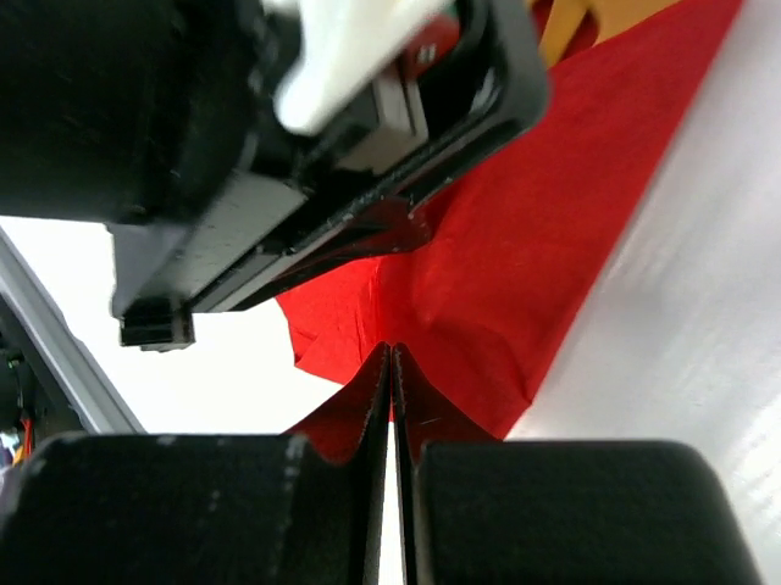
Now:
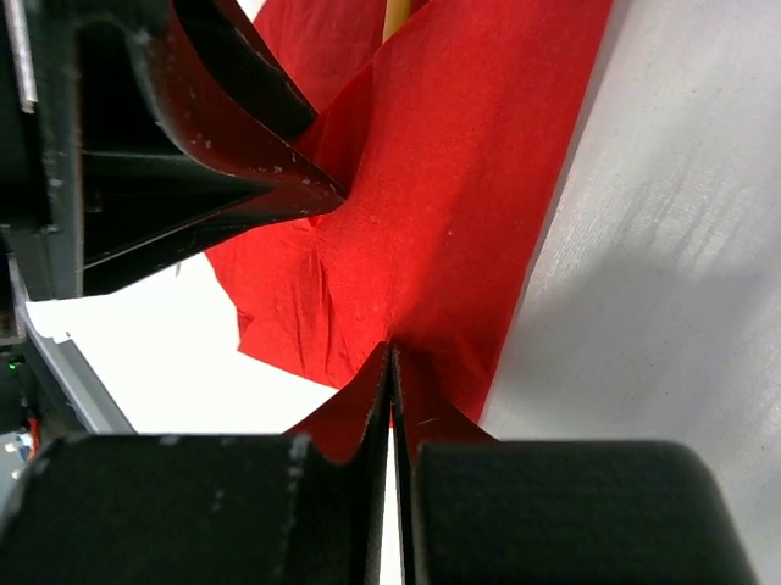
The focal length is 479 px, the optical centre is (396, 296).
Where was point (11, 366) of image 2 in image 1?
[10, 364]
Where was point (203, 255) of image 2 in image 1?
hidden
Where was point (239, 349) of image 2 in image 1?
[297, 365]
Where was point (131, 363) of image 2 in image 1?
[156, 369]
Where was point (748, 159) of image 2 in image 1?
out of view
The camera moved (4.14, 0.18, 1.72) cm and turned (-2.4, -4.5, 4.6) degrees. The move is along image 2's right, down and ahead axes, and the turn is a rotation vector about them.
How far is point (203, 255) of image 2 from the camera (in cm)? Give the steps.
Same point in image 1: hidden, so can't triangulate
Depth by eye ≈ 23.0 cm
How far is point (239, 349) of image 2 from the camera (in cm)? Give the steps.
Same point in image 1: (297, 365)
Lens distortion: small
Corrected for the turn = (297, 365) rotated by (2.4, 4.5, -4.6) degrees = (341, 350)
Shift in x = 341 − 239 = 102 px
Pixels from centre = 341 − 396 = -55 px
Depth = (focal length × move right − pixels from centre × move ahead) / shift = (479 × 4.14 − (-55) × 1.72) / 102 = (1983.06 − (-94.6)) / 102 = 2077.66 / 102 = 20.4 cm
